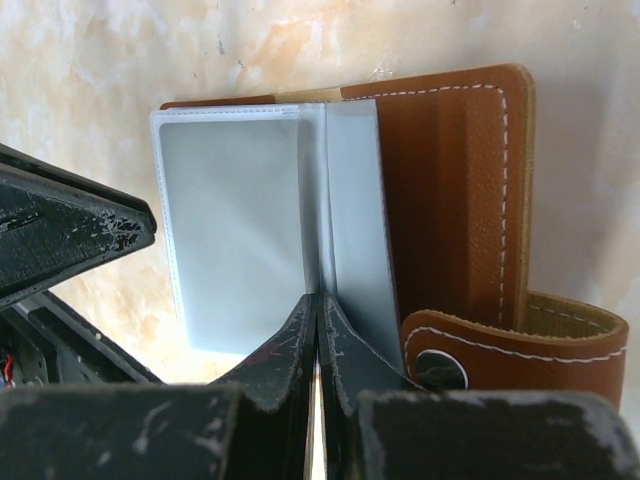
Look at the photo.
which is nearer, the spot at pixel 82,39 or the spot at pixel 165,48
the spot at pixel 165,48
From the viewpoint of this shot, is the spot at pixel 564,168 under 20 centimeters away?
yes
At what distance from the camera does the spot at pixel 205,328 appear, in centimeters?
16.4 centimeters
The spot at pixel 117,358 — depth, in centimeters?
28.9 centimeters
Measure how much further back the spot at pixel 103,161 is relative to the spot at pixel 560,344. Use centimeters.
15.1 centimeters
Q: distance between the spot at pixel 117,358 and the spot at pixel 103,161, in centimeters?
13.6 centimeters
